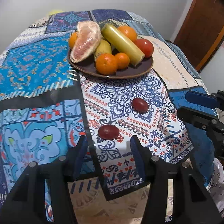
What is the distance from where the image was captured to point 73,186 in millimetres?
97

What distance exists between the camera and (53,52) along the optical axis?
20.3 cm

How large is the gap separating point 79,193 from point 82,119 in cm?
10.1

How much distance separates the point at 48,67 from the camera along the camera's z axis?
0.179 m

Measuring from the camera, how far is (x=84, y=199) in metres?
0.089

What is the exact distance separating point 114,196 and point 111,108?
0.123m

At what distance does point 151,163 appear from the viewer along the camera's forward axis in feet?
0.237

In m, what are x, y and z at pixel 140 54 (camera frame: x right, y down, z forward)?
(0.055, -0.111, 0.179)

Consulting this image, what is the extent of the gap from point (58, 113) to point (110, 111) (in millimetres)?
79

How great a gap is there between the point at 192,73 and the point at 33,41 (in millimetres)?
567

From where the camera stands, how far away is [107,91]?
17.6 cm

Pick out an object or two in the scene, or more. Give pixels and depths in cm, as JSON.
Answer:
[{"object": "patterned blue-and-white tablecloth", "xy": [28, 68], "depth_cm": 16.7}]

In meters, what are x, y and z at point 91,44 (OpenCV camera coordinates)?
(-0.037, -0.125, 0.165)

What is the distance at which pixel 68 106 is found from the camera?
0.154 metres

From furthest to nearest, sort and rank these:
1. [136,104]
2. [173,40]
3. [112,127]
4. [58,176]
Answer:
[173,40] > [136,104] > [112,127] > [58,176]

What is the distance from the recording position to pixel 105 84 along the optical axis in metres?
0.183

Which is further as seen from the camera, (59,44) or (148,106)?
(59,44)

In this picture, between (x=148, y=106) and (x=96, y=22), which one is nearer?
(x=148, y=106)
